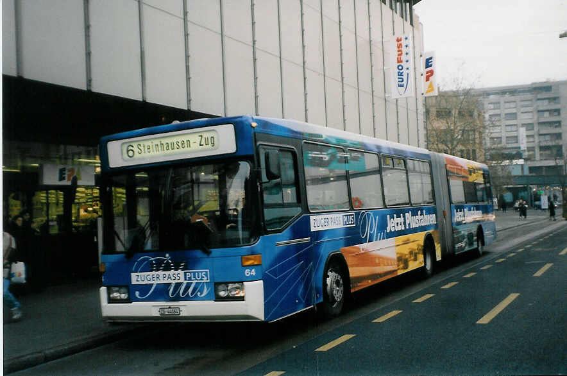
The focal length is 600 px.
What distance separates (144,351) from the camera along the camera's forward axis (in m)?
7.80

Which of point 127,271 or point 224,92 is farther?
point 224,92

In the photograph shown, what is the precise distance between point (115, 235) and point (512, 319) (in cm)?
547

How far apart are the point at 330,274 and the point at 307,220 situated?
112cm

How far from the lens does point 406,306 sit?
9.94 m

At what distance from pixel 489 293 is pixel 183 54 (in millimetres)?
8621

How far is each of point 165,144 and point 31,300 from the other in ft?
21.0

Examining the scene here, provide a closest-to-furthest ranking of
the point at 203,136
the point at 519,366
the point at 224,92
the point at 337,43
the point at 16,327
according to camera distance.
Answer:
the point at 519,366, the point at 203,136, the point at 16,327, the point at 224,92, the point at 337,43

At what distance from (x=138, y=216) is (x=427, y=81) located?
2313 cm

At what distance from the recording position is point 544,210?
78312mm

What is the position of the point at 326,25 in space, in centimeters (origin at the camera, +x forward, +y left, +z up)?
(2158, -153, 582)

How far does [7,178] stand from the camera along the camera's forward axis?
1349cm

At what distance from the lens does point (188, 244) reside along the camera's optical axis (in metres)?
7.38

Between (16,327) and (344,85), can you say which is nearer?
(16,327)

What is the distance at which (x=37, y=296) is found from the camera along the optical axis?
1273cm

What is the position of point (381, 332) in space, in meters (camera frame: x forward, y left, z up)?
(7.86, -1.28, -1.89)

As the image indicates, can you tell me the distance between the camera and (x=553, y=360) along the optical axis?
233 inches

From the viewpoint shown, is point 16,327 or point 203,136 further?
point 16,327

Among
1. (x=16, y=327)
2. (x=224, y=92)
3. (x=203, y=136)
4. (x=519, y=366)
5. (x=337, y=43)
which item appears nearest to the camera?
(x=519, y=366)

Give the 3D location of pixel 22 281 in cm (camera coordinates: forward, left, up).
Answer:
(1038, 452, -161)

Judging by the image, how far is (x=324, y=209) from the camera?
354 inches

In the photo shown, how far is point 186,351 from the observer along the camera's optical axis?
7.60 meters

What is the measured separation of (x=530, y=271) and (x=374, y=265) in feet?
17.2
